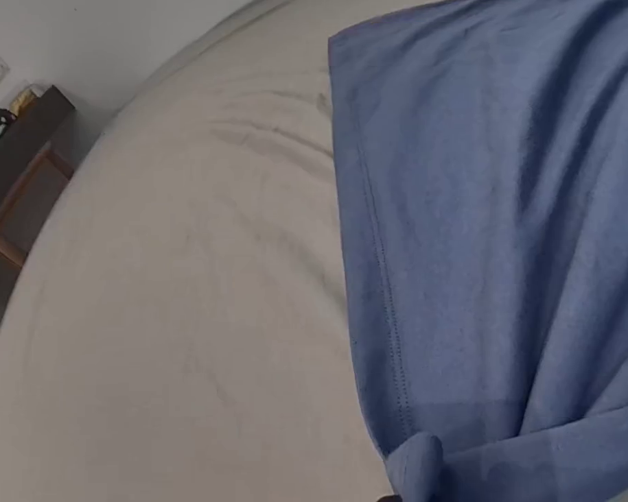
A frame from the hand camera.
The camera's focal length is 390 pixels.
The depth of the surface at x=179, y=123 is 545 millimeters.
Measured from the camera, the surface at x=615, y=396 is 91 millimeters away.
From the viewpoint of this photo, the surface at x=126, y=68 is 1226 millimeters away.
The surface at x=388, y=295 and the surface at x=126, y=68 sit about 1445 millimeters from each other.
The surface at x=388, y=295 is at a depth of 165 millimeters.
